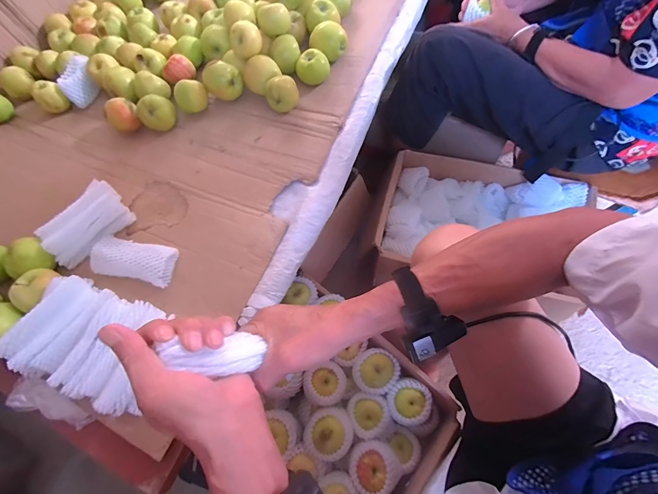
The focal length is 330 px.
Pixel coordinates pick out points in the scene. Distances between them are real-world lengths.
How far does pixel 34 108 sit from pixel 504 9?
38.30 inches

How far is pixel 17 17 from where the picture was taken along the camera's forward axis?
70.2 cm

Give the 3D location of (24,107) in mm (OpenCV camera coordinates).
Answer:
(-636, -291, 687)

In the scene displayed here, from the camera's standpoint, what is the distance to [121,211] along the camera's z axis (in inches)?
20.81

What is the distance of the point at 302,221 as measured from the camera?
1.659 ft

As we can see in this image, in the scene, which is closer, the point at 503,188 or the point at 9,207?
the point at 9,207

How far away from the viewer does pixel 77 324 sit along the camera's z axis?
44.1 centimetres

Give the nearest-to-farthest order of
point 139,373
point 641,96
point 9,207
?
point 139,373, point 641,96, point 9,207

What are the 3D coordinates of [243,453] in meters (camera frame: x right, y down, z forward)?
(-0.067, 0.161, 0.256)

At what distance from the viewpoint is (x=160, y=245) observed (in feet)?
1.691

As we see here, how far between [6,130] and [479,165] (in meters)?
0.992

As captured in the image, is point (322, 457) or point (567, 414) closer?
point (567, 414)

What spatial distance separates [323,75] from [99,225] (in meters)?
0.459

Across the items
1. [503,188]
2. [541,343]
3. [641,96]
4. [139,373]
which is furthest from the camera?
[503,188]

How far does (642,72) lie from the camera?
1.504ft

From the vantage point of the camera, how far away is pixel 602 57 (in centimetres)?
49.9

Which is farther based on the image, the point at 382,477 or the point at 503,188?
the point at 503,188

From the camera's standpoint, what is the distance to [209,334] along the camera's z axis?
0.284 metres

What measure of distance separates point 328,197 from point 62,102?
1.899ft

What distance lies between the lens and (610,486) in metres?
0.256

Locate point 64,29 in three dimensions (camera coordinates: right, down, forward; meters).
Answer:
(-0.587, -0.483, 0.728)

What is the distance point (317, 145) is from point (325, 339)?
0.366 m

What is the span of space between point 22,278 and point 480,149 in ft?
3.054
